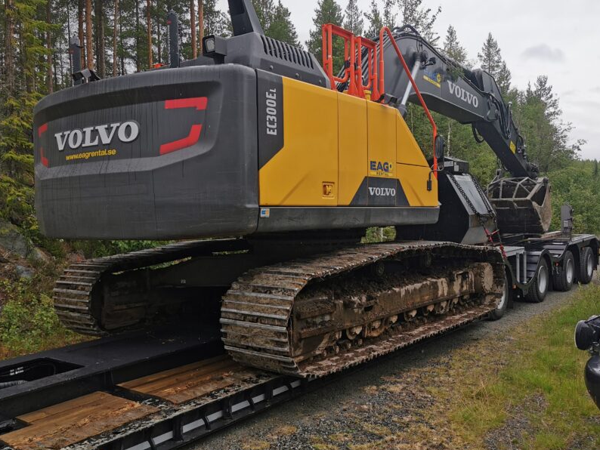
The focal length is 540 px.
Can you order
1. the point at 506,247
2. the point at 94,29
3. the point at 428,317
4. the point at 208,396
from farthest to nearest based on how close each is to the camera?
the point at 94,29 → the point at 506,247 → the point at 428,317 → the point at 208,396

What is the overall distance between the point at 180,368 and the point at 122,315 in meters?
1.27

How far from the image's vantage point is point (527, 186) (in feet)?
38.9

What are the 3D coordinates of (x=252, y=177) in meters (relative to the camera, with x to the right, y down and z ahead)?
(-0.35, -0.36, 4.01)

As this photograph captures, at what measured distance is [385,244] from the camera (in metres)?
5.98

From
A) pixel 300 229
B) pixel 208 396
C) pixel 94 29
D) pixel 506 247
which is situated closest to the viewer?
pixel 208 396

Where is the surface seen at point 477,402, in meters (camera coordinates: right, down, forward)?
(1.52, 1.52, 4.62)

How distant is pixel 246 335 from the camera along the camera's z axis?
4148 mm

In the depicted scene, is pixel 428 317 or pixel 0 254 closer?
pixel 428 317

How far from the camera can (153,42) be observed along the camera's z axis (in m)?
25.5

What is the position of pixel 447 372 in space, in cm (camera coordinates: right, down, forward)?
(152, 153, 558)

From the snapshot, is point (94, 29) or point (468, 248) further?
point (94, 29)

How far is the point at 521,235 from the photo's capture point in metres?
11.7

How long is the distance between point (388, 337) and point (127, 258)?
284cm

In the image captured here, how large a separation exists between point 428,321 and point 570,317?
257 centimetres

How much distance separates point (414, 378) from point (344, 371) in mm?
698

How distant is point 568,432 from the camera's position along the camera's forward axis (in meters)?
4.01

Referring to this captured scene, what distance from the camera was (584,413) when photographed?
4.32 m

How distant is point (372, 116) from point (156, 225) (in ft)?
8.14

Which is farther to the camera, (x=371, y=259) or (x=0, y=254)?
(x=0, y=254)

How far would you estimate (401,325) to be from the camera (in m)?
5.95

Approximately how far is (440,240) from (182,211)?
499cm

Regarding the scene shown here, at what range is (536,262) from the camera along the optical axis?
386 inches
